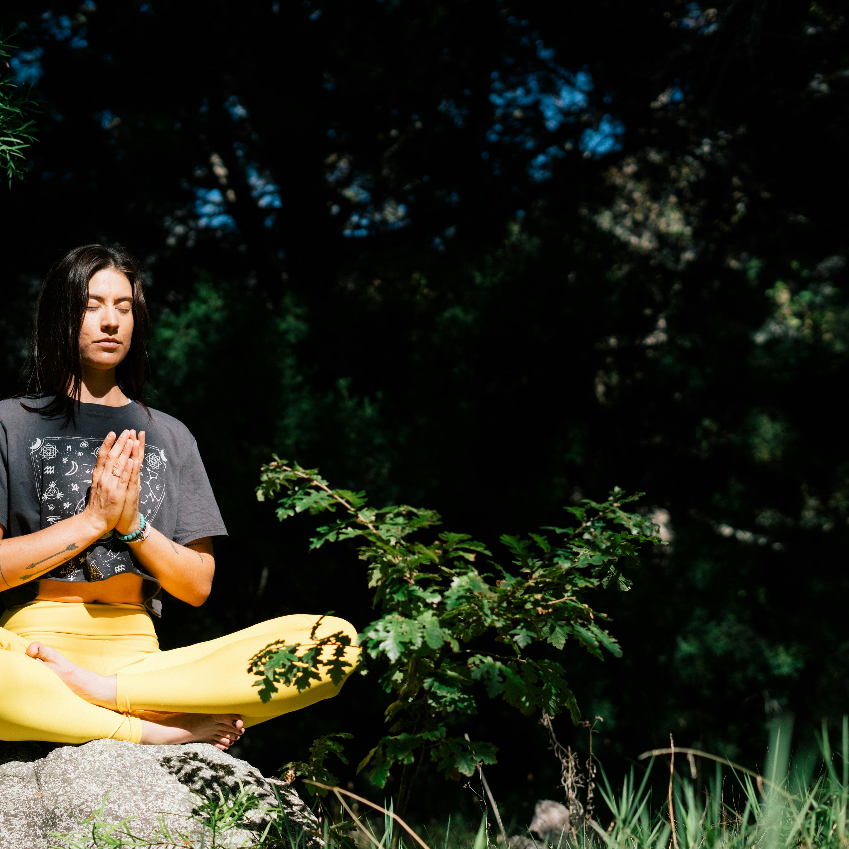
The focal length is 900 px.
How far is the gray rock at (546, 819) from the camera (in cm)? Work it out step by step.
Opposite edges: (548, 799), (548, 844)
Real size: about 16.4 cm
Apparent size = 844 - 799 = 45 px
Depth = focal length * real size / apparent size = 900 * 16.4 / 45 = 328.0 cm
